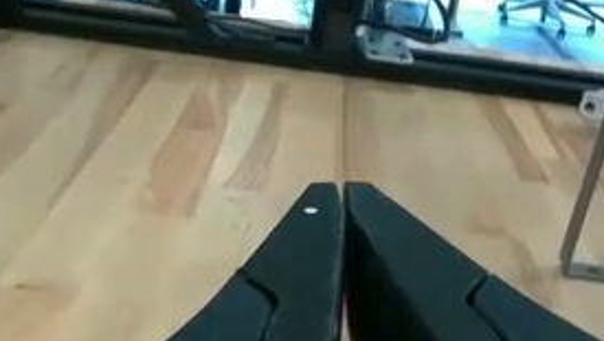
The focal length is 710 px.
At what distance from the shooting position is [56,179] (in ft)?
1.608

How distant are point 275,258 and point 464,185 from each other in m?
0.498

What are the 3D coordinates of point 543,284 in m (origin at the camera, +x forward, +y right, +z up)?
(0.456, 0.150, -0.070)

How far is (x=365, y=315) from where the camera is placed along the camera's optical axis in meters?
0.090

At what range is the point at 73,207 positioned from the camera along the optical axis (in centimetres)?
46.2

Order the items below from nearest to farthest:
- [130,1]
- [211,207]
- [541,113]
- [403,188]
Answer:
[211,207] → [403,188] → [541,113] → [130,1]

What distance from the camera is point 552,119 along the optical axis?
0.720 meters

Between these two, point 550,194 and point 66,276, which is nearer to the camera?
point 66,276

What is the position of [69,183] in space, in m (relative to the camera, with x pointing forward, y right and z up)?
(0.489, -0.159, -0.008)

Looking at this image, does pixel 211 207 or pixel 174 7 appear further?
pixel 174 7

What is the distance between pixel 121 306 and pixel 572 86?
56.8 centimetres

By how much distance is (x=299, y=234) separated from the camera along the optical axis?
8.7 centimetres

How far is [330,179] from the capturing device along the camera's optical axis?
0.545 metres

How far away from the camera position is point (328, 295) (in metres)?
0.073

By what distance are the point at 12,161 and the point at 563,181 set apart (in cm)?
42.5

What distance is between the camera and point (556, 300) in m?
0.444

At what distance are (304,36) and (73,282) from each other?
465 mm

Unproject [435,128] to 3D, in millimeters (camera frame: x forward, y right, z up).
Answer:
(659, 122, 39)

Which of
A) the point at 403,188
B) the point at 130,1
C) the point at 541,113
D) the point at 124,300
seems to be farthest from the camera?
the point at 130,1

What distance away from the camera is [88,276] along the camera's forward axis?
1.324 feet

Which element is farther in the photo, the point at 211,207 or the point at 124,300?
the point at 211,207

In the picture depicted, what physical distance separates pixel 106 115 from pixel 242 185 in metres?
0.154

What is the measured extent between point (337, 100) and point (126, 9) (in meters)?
0.294
